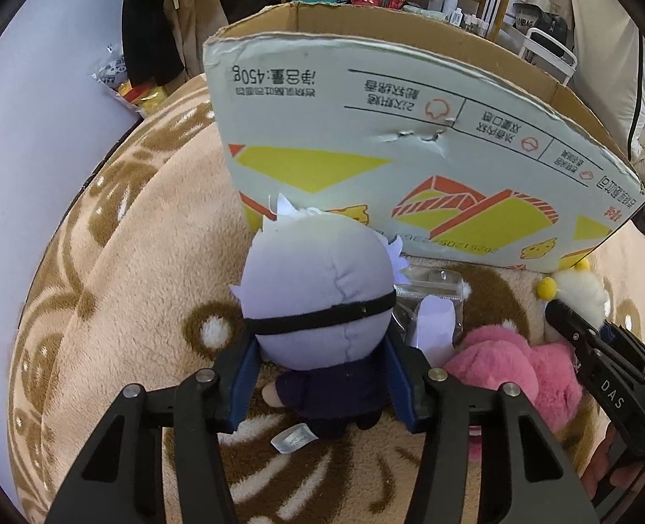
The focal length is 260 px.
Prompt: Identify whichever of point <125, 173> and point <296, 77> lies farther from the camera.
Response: Point <125, 173>.

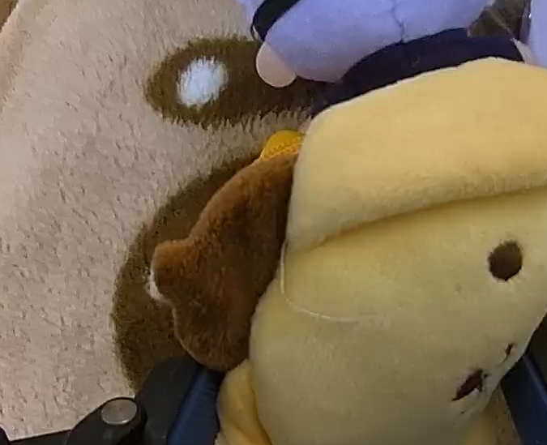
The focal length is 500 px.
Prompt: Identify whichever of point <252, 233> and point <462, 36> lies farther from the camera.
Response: Point <462, 36>.

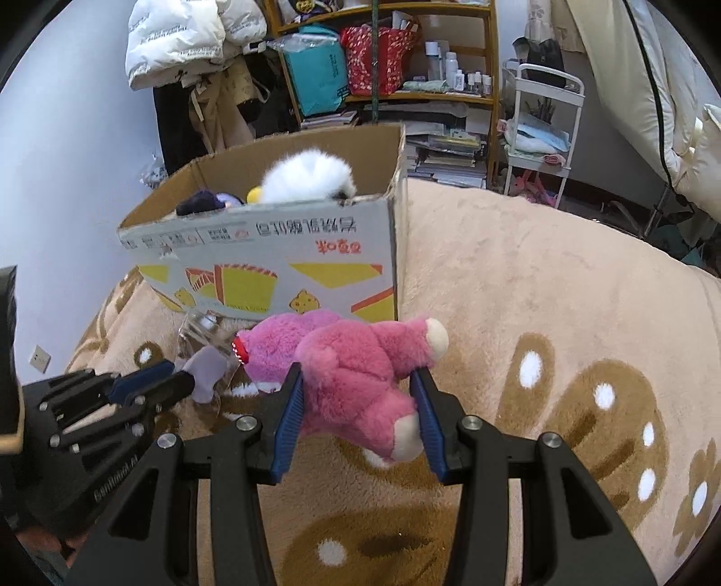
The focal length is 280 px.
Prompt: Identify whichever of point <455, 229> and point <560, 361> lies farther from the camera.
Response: Point <455, 229>.

